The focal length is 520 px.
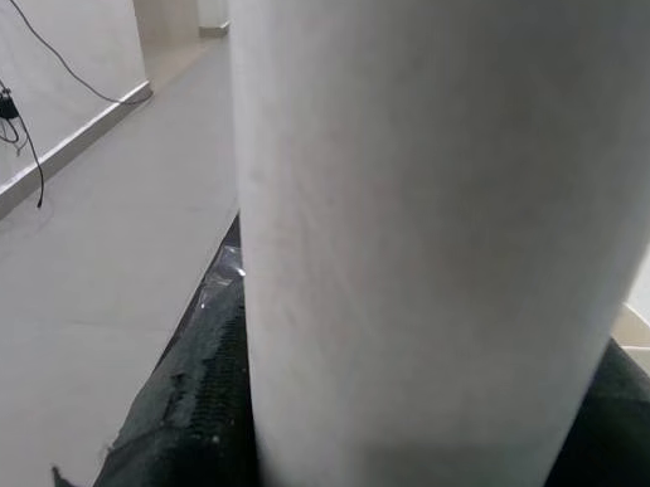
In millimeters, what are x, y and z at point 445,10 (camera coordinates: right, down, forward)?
(10, -20, 42)

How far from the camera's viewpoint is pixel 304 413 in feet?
0.182

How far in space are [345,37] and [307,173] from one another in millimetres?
14

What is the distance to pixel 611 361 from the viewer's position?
0.064 metres

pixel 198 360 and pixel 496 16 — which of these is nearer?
pixel 496 16

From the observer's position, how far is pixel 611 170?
0.157 feet

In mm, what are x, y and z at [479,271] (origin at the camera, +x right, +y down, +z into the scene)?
(16, 3, 51)

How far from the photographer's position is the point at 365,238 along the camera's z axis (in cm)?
5.3

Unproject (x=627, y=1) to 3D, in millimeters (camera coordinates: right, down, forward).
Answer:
(25, -20, 41)

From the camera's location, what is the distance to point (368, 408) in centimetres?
5.3

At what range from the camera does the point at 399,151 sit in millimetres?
48

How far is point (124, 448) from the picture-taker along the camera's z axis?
5.8 cm

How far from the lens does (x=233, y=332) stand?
7.0 cm

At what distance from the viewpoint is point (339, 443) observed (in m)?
0.055

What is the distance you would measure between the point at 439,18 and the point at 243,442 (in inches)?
1.98

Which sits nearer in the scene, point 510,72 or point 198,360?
point 510,72

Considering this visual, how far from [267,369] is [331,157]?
2.4 centimetres
